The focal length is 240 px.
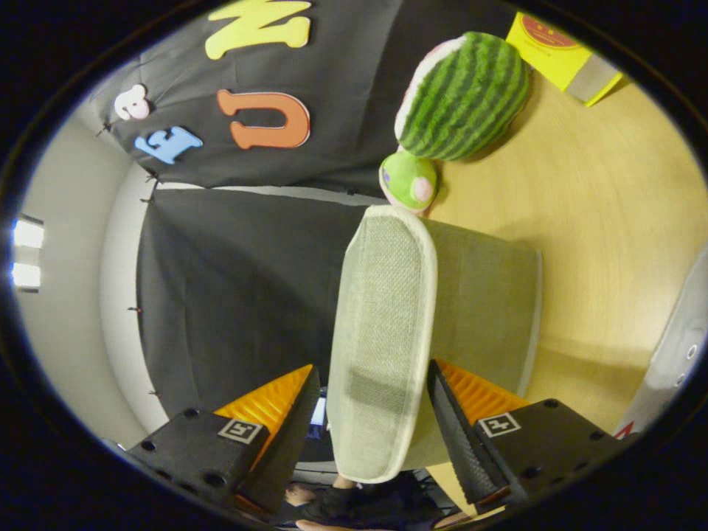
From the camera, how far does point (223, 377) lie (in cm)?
81.8

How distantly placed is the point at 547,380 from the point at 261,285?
98.4 centimetres

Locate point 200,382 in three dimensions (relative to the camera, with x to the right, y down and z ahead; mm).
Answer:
(-722, 609, 786)

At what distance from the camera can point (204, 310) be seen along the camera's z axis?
87.7 centimetres

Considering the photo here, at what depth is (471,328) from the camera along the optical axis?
139mm

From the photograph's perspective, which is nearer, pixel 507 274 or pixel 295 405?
pixel 295 405

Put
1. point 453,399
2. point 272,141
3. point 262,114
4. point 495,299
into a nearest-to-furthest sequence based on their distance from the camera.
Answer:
point 453,399, point 495,299, point 262,114, point 272,141

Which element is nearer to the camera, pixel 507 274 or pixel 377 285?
pixel 377 285

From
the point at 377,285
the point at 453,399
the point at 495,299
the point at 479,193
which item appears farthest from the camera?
the point at 479,193

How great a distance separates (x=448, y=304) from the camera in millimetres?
136

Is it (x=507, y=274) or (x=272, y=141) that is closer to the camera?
(x=507, y=274)

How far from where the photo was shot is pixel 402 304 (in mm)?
113

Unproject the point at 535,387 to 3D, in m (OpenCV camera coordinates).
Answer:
(0.163, 0.130, 0.139)

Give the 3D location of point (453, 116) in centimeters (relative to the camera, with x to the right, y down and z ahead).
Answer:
(11.1, -20.2, 20.4)

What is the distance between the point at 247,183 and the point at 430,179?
85.8cm

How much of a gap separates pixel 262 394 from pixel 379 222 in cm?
12.2

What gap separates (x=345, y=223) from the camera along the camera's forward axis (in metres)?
1.014

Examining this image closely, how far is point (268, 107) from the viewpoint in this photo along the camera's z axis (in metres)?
0.489

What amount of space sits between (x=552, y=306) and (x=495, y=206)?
158 millimetres

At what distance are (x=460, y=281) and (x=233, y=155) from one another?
0.939 meters

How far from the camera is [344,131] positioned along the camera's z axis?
58.9cm

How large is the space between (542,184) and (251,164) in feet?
3.085

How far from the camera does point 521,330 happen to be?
0.502ft
